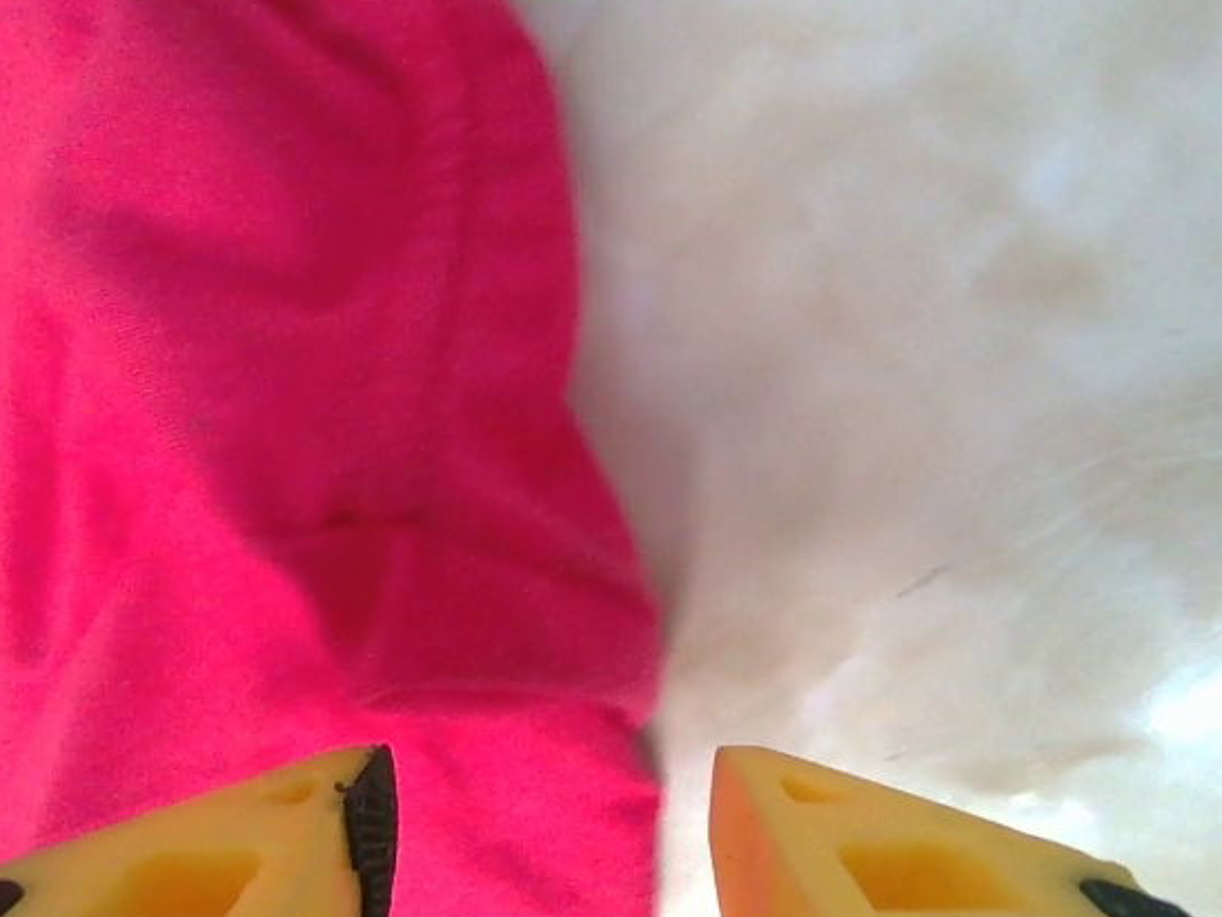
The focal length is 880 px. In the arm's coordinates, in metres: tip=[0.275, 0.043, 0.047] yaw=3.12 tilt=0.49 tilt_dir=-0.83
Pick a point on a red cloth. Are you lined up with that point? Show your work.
Red cloth: at (221, 492)
Spot straight below the gripper: (635, 677)
Error right in the picture: about -0.060 m
Error up in the picture: about 0.027 m
Picture right, in the arm's axes = (cos(yaw), sin(yaw)) = (cos(3.12), sin(3.12)) = (-1.000, 0.022)
Picture up, in the arm's axes = (-sin(yaw), cos(yaw)) = (-0.022, -1.000)
Move = error right * picture right + error up * picture up = -0.060 * (-1.000, 0.022) + 0.027 * (-0.022, -1.000) = (0.059, -0.028) m
Goal = tip + move = (0.275, 0.043) + (0.059, -0.028) = (0.334, 0.015) m
Distance to move = sqrt(0.059^2 + (-0.028)^2) = 0.065 m
Lined up (within 0.02 m)? 0.065 >= 0.02, so no
